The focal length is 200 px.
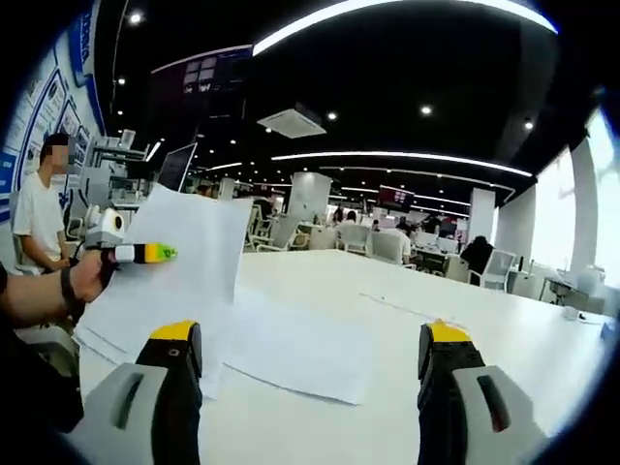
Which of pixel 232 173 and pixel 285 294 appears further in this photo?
pixel 232 173

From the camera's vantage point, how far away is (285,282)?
52.0cm

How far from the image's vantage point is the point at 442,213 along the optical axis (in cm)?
501.6

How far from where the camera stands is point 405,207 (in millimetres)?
2913

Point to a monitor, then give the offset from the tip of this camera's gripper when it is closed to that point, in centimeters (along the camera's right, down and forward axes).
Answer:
(174, 167), offset (-57.6, -33.9, 55.3)

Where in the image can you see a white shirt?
(37, 208)

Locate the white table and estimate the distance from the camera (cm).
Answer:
(465, 310), 43.1 cm

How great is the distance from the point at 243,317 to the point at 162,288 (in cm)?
14.1

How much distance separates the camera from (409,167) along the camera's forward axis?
4.603 metres

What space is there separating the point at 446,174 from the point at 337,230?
3.268 m

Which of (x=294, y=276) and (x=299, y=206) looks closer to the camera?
(x=294, y=276)

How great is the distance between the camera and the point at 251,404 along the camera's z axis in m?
0.133

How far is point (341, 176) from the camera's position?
5.324 metres

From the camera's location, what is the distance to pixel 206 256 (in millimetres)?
262

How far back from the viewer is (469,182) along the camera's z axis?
4248mm

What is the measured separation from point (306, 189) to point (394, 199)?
2.765 meters

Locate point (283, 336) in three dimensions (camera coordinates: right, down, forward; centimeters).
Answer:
(-3.9, 14.9, 27.1)

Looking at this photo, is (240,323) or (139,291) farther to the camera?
(240,323)

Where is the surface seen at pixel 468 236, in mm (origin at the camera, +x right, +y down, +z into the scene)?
(4236, 49, 4253)

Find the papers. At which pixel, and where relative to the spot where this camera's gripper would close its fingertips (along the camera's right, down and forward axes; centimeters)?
[179,266], offset (-19.4, -1.1, 11.3)

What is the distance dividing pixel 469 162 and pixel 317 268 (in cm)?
408.7
